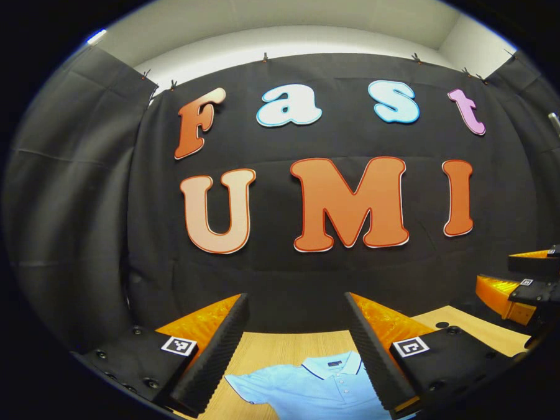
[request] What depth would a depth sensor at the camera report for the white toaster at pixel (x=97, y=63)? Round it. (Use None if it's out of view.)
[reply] None
[request] Tell me how far into the scene the wooden table at pixel (x=284, y=349) sits, measured from the camera. Round it. (Use None if it's out of view.)
[reply] Depth: 49 cm.
